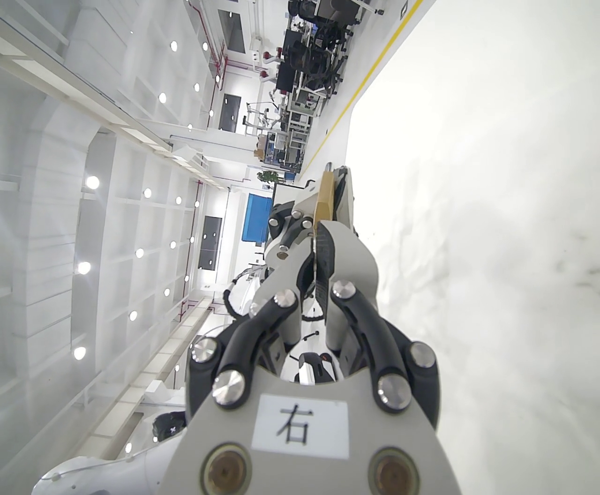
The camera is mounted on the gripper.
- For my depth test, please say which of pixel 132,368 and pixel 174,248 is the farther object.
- Pixel 174,248.
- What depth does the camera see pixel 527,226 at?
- Approx. 0.5 ft.
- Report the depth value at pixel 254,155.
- Approx. 17.0 ft.
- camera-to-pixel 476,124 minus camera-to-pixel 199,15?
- Approx. -14.5 ft.
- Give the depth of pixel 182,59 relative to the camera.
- Approx. 14.8 ft.
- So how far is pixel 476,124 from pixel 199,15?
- Approx. 22.7 ft.
